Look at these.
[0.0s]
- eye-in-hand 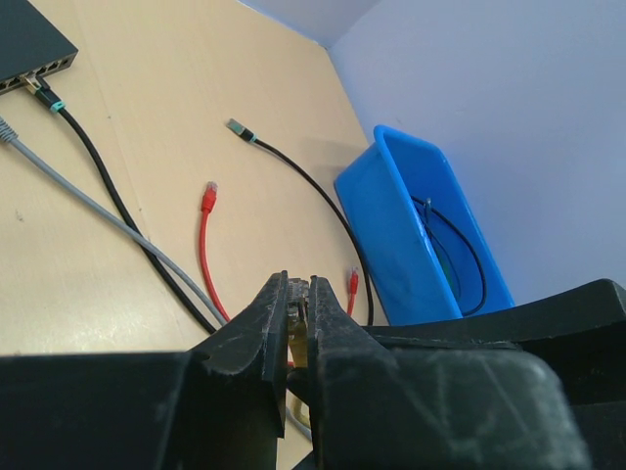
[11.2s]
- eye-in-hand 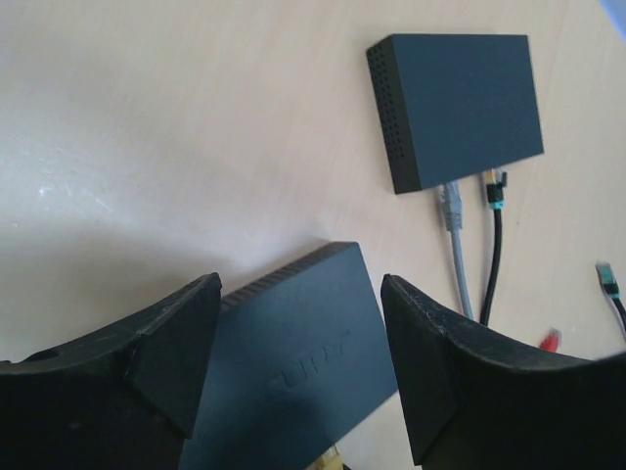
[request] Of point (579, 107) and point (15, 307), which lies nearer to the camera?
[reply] point (15, 307)
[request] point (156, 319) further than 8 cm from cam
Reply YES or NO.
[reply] YES.
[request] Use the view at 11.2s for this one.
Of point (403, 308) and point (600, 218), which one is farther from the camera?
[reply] point (600, 218)
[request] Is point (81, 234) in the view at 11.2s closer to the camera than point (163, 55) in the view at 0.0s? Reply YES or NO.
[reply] YES.
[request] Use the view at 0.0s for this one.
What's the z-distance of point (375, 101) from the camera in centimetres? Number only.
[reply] 86.9
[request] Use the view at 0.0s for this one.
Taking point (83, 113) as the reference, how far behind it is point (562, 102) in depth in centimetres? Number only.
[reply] 30.4
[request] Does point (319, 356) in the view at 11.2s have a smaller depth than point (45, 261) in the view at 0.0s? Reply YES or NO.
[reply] YES.
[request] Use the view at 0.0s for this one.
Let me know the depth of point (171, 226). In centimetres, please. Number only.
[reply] 39.2
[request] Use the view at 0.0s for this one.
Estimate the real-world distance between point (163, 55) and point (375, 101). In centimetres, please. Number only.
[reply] 51.3
